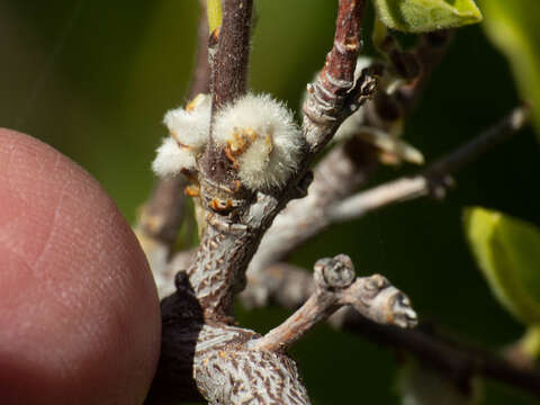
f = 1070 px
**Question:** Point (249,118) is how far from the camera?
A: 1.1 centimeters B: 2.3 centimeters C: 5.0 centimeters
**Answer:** C

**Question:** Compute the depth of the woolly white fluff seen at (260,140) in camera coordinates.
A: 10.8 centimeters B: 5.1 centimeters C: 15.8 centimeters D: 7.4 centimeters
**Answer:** B

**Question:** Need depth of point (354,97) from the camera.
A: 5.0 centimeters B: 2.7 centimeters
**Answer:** A

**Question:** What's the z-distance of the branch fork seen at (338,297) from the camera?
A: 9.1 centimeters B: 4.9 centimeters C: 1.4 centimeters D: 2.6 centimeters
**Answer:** B

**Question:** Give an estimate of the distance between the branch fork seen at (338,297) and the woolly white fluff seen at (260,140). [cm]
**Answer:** 0.8 centimeters

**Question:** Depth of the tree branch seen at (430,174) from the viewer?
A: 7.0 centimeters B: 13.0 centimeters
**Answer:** A

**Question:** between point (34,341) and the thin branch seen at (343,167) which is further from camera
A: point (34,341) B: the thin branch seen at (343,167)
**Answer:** B

